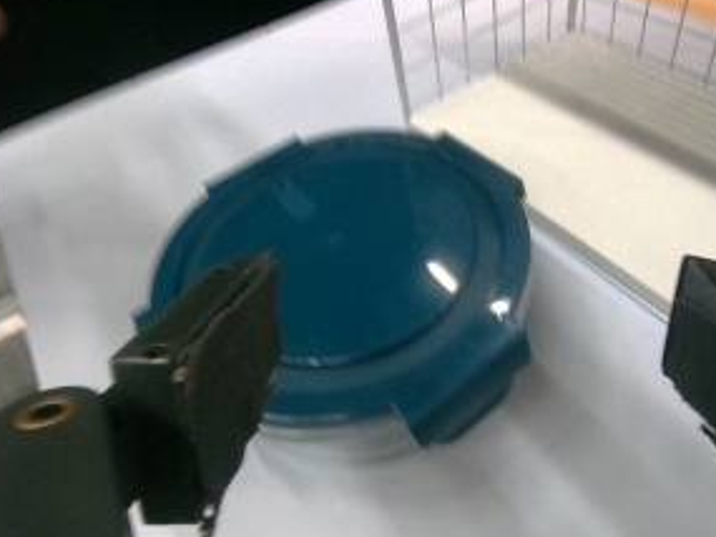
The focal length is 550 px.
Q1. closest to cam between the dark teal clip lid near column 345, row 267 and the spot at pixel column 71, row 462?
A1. the spot at pixel column 71, row 462

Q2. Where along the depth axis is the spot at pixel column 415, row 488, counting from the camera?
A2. about 8.4 inches

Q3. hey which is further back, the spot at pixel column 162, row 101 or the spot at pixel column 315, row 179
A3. the spot at pixel column 162, row 101

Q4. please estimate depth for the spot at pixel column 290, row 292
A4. about 7.9 inches

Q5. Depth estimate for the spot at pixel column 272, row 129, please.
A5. about 15.7 inches

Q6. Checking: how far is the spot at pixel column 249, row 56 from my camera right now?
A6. about 18.9 inches

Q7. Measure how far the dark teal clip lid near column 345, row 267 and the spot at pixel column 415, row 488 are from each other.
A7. about 3.6 inches

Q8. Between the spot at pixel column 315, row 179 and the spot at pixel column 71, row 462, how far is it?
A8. about 7.3 inches

